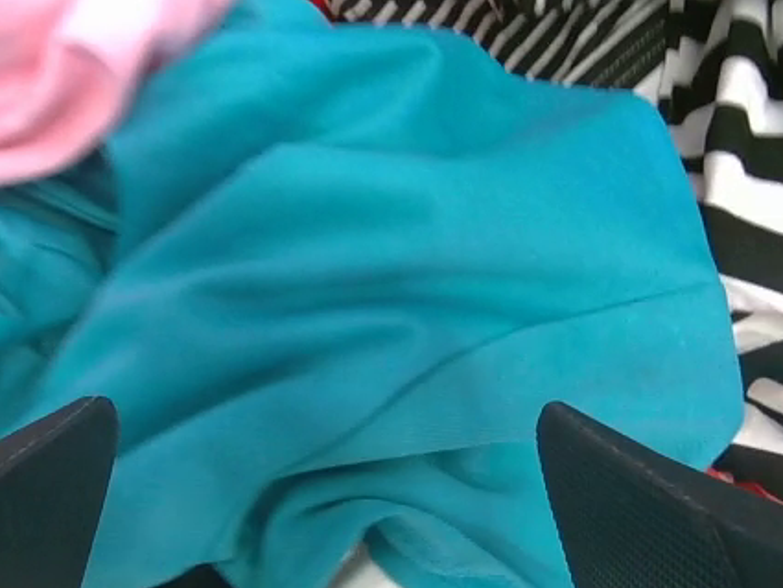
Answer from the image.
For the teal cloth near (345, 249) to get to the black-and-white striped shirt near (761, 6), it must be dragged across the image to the right.
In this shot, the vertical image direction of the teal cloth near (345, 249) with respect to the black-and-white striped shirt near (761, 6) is down.
